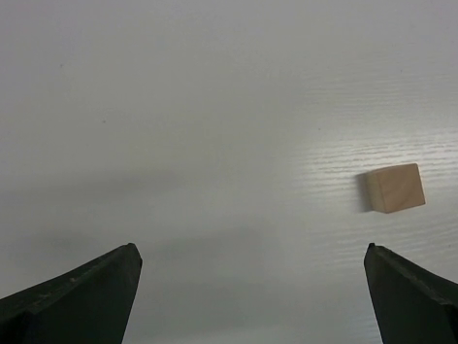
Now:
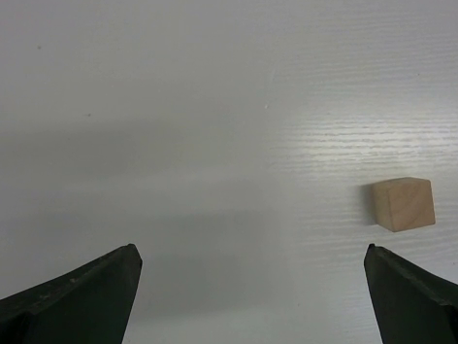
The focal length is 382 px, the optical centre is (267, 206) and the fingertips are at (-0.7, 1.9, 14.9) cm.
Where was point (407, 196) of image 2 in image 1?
[397, 178]
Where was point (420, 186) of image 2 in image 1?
[408, 169]
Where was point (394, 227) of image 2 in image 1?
[386, 209]
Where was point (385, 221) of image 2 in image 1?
[378, 204]
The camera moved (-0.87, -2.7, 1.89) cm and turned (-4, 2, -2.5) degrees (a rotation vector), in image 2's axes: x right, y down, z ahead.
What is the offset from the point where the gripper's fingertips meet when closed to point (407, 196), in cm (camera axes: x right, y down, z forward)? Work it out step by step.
In image 1: (397, 178)
Lens distortion: small
Without the rotation = (397, 178) rotated by (4, -2, 2.5) degrees = (385, 157)
Shift in y = 157 - 196 = -39 px
Pixels from centre = 157 - 206 = -49 px
Depth = (focal length · move down - pixels from centre · move ahead) / shift = (382 · (-2.7) - (-49) · 1.89) / (-39) = (-1031.4 - (-92.61)) / (-39) = -938.79 / (-39) = 24.1 cm
Right of the camera = (x - centre x) · depth / focal length = (407 - 267) · 24.1 / 382 = 8.8 cm
Down from the camera = (y - centre y) · depth / focal length = (196 - 206) · 24.1 / 382 = -0.6 cm
Offset = (right, down, depth) - fingertips = (8.8, -0.6, 24.1) - (-0.7, 1.9, 14.9) = (9.5, -2.5, 9.2) cm
Between the fingers? no
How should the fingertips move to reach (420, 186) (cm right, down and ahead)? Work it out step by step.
In image 1: (408, 169)
Lens distortion: small
Without the rotation = (408, 169) rotated by (4, -2, 2.5) degrees = (396, 148)
Shift in y = 148 - 186 = -38 px
Pixels from centre = 148 - 206 = -58 px
Depth = (focal length · move down - pixels from centre · move ahead) / shift = (382 · (-2.7) - (-58) · 1.89) / (-38) = (-1031.4 - (-109.62)) / (-38) = -921.78 / (-38) = 24.3 cm
Right of the camera = (x - centre x) · depth / focal length = (420 - 267) · 24.3 / 382 = 9.7 cm
Down from the camera = (y - centre y) · depth / focal length = (186 - 206) · 24.3 / 382 = -1.3 cm
Offset = (right, down, depth) - fingertips = (9.7, -1.3, 24.3) - (-0.7, 1.9, 14.9) = (10.4, -3.2, 9.4) cm
Between the fingers? no
